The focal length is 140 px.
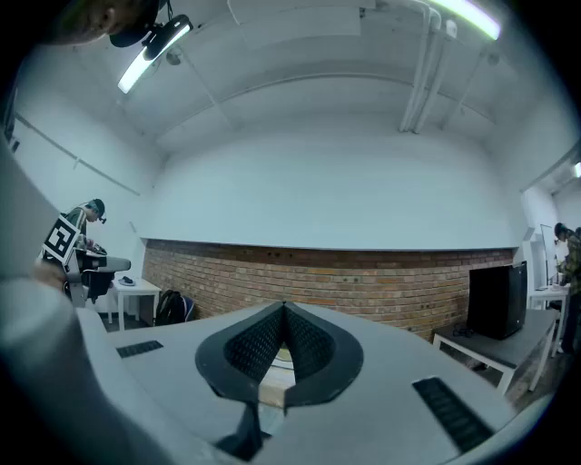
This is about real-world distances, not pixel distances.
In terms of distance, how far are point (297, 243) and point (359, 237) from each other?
1.559 feet

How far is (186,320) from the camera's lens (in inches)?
39.53

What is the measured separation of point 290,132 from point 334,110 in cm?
67.9

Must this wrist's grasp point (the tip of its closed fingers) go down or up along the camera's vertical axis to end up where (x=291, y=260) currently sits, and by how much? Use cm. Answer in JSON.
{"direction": "down", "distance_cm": 18.0}

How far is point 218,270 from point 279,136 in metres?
1.649

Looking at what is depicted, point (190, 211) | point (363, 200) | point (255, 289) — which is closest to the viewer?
point (363, 200)

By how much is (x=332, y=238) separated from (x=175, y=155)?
309.8cm

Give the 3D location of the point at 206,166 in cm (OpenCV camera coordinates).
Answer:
(-108.9, -89.4, 159.7)

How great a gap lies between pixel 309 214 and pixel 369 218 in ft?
1.559

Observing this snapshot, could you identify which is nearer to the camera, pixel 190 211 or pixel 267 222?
pixel 267 222

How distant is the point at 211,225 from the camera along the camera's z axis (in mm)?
1282

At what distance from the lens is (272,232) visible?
111.4 cm

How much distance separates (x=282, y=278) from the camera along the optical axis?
1127mm

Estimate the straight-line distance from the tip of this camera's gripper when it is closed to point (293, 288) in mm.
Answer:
1058

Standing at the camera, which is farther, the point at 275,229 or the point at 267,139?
the point at 267,139

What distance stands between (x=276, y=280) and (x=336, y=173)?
1.085 meters

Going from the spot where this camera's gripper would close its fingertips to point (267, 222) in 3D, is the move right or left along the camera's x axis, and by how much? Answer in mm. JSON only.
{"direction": "left", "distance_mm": 162}

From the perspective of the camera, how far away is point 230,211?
4.179ft

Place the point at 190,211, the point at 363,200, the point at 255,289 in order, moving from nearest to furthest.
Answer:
the point at 363,200
the point at 255,289
the point at 190,211

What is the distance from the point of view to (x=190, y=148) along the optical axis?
6.302 feet

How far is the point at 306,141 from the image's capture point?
4.371 ft

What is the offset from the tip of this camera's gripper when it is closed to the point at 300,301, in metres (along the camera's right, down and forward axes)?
(0.117, 0.506, 0.933)

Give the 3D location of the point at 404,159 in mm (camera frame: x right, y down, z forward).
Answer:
(1175, -738, 1036)

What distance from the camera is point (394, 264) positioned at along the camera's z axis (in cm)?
95.0

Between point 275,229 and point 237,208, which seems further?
point 237,208

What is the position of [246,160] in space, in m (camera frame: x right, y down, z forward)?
(-0.468, -0.832, 1.437)

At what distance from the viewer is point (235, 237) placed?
3.863 ft
